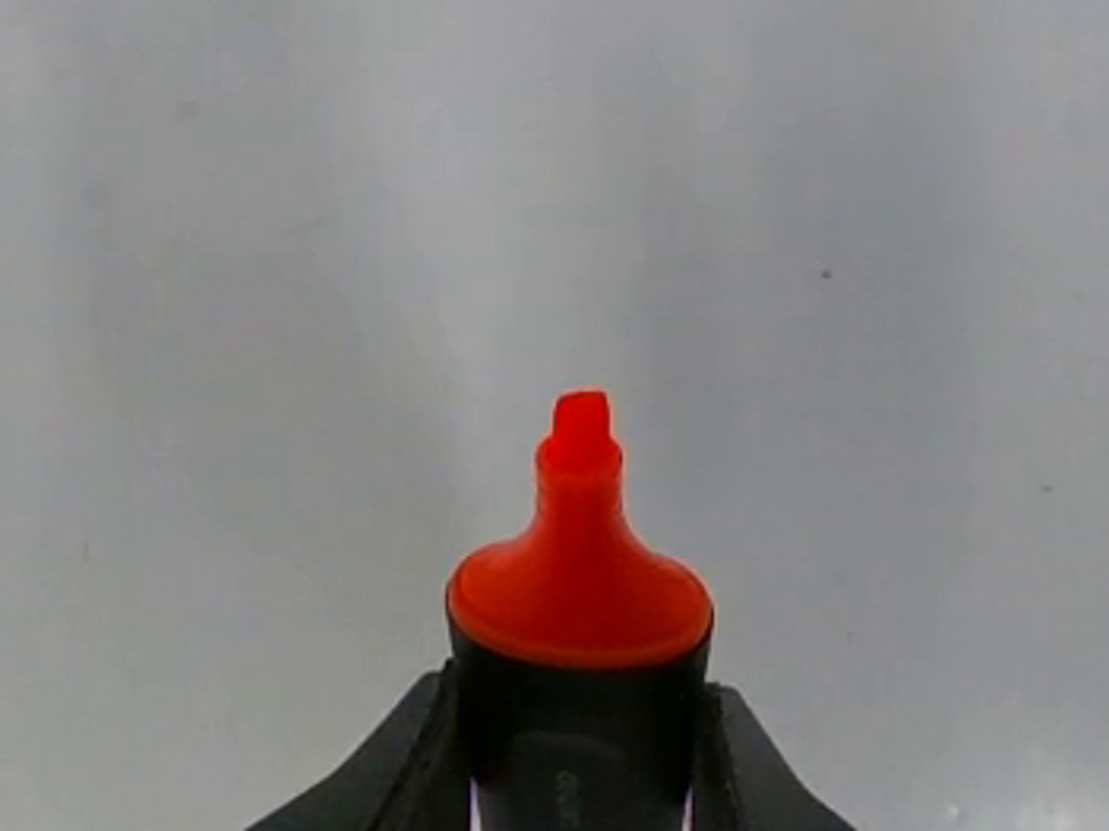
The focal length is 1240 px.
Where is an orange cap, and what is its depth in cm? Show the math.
Location: (563, 595)
Endpoints: (450, 614), (624, 524)
Apparent span = √((624 - 450)² + (614 - 524)²) = 196 px
Real span ≈ 2.1 cm
Depth = focal length · real span / apparent span = 1240 · 2.1 / 196 = 13.3 cm
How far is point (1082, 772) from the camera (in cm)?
34.0
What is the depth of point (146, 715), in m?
0.345
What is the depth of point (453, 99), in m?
0.355
